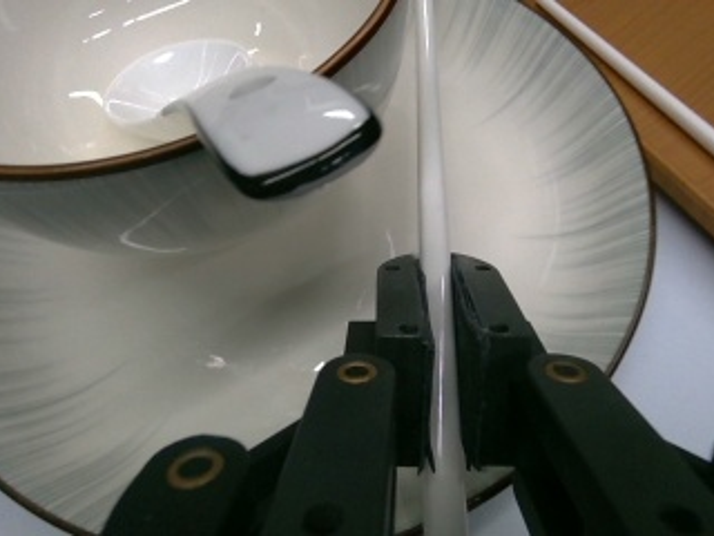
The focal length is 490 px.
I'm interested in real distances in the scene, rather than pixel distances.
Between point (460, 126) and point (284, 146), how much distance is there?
11.6cm

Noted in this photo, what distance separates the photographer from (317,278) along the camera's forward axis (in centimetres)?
13.5

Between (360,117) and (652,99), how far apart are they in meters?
0.150

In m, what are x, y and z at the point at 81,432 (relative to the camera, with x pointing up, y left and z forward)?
(-0.037, 0.062, 0.112)

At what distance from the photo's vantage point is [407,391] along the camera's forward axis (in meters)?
0.076

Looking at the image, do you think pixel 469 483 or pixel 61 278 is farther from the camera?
pixel 61 278

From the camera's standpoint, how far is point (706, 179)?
0.143 meters

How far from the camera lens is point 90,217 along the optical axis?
0.271 feet

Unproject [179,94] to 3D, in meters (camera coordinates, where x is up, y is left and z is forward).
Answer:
(0.049, 0.050, 0.139)

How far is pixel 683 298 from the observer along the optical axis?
0.427 feet

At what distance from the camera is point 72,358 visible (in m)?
0.125

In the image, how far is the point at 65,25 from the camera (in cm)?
13.0

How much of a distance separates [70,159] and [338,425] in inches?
4.12

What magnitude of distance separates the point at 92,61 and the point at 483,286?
121mm

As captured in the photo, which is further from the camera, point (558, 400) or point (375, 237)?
point (375, 237)

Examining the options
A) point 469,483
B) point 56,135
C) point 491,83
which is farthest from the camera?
point 491,83

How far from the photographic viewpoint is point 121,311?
0.134 metres
